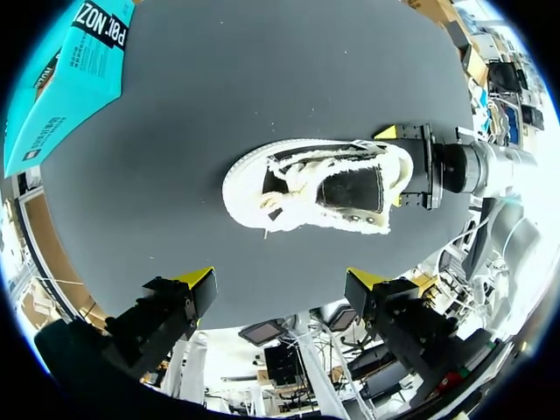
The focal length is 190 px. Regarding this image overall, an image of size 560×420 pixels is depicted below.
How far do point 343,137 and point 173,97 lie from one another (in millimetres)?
239

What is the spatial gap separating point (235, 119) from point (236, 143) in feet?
0.104

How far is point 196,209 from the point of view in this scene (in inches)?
9.25

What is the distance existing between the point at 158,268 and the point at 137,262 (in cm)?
4.6

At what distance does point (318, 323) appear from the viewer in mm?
1084

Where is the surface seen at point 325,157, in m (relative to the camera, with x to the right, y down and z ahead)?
(0.042, -0.046, 0.174)

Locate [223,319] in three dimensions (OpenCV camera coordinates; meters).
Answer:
(-0.119, 0.235, 0.313)

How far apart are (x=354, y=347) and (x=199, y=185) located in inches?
104.22

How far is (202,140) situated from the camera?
0.208 m

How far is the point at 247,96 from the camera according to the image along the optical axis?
201mm

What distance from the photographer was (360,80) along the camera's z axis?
213 mm

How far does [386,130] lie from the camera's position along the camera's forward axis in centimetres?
22.8

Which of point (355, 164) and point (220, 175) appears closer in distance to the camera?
point (355, 164)

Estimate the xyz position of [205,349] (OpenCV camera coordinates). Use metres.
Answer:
(-0.801, 1.514, 1.370)

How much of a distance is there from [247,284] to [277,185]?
19.4cm

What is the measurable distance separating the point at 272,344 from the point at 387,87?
146.1cm

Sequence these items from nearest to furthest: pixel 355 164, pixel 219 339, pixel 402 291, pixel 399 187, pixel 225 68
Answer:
pixel 402 291
pixel 355 164
pixel 225 68
pixel 399 187
pixel 219 339

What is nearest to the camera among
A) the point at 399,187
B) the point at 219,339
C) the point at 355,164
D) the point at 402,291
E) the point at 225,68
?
the point at 402,291

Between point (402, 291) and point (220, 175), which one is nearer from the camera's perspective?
point (402, 291)

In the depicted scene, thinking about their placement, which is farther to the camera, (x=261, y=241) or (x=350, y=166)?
(x=261, y=241)

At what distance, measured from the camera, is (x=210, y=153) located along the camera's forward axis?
21.6cm

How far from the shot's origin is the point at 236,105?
20.2 cm

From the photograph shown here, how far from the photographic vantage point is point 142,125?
7.17 inches
